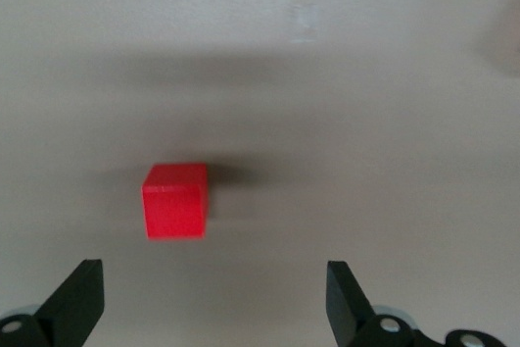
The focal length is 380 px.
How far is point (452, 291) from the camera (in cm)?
40.4
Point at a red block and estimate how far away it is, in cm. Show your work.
Location: (174, 192)
Edge pixels: (174, 164), (174, 238)
Size in the image = 238 - 164 = 74 px
Real size ~ 6.5 cm
Depth = focal length * real size / size in the image = 380 * 6.5 / 74 = 33.4 cm
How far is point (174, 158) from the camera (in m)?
0.355
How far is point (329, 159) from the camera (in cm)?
35.7
